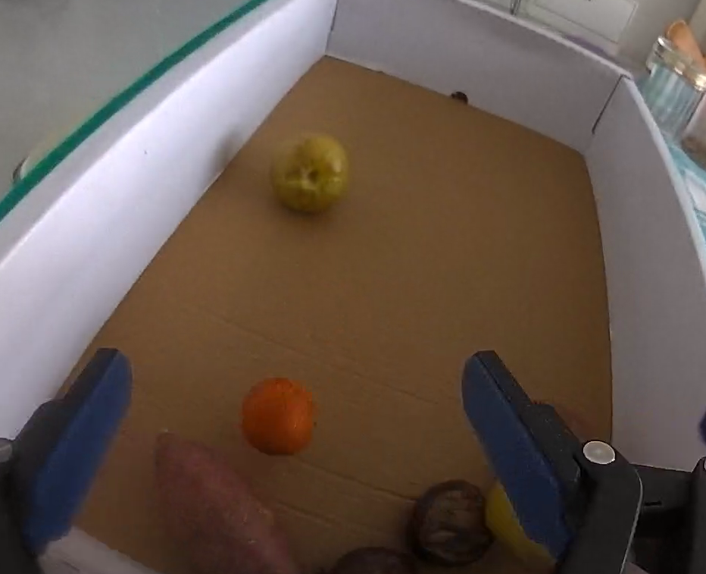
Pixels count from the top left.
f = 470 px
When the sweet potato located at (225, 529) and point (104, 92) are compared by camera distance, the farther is point (104, 92).
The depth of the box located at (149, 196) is 0.206m.
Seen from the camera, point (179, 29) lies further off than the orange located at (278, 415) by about 1.310m.
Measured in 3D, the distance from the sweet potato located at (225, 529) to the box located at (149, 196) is 0.153m.
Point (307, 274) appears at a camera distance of 0.257m.
